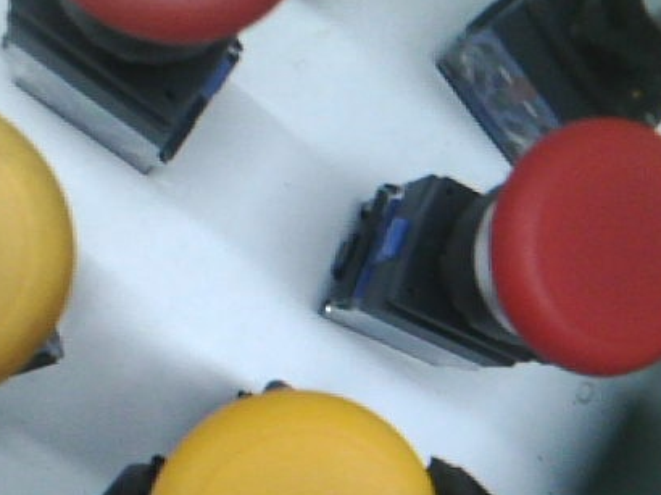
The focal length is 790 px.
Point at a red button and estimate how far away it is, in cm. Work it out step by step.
Location: (605, 220)
Edge pixels: (606, 120), (606, 374)
Size in pixels = 374 − 120 = 254 px
Physical size ≈ 3.7 cm
Distance = focal length × physical size ÷ size in pixels = 790 × 3.7 ÷ 254 = 11.5 cm
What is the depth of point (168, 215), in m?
0.17
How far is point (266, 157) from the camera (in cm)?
17.9
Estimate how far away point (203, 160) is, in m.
0.17
